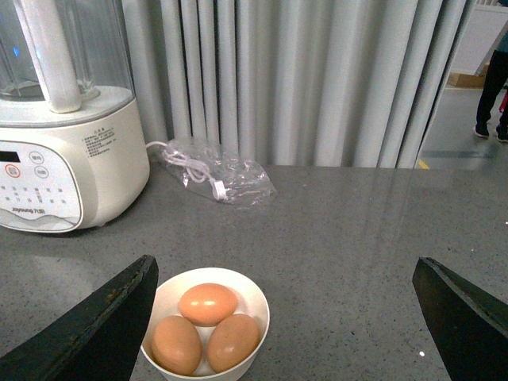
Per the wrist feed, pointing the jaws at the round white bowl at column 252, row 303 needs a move down.
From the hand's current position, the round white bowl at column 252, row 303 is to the left.
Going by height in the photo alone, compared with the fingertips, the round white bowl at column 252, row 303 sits lower.
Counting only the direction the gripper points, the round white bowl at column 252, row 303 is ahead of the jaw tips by 14.5 centimetres.
